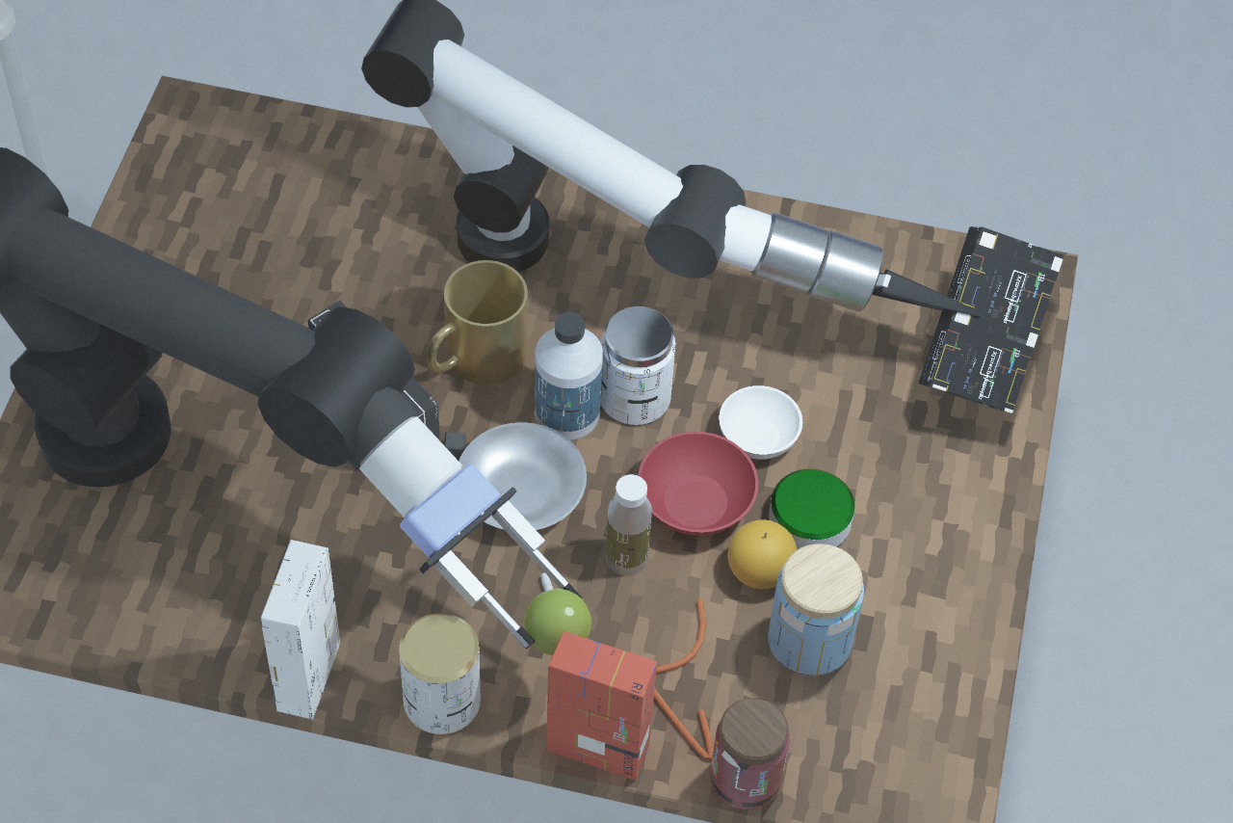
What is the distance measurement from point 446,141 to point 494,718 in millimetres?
613

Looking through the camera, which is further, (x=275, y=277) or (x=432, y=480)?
(x=275, y=277)

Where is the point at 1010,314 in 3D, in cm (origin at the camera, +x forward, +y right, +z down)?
(236.5, 40.0, -9.8)

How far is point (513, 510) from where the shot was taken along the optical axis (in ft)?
7.268

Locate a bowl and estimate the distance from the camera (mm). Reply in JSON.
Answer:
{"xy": [698, 483], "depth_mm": 2401}

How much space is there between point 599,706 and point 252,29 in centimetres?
223.8

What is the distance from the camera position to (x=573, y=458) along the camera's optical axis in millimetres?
2392

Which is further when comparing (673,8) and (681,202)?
(673,8)

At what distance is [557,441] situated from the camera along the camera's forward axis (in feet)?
7.884

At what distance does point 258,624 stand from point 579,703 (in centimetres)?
36.4

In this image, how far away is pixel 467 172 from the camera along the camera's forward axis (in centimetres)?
246.7

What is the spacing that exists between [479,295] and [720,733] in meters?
0.594

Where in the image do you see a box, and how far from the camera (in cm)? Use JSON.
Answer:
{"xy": [1003, 325], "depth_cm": 236.4}

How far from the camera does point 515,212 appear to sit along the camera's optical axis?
97.05 inches

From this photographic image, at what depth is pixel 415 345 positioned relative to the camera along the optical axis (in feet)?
8.188

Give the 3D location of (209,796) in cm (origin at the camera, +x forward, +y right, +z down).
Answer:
(321.3, -56.1, 53.0)

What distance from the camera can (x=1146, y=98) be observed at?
403.0 centimetres

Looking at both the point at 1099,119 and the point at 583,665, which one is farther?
the point at 1099,119

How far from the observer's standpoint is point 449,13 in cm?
238.3
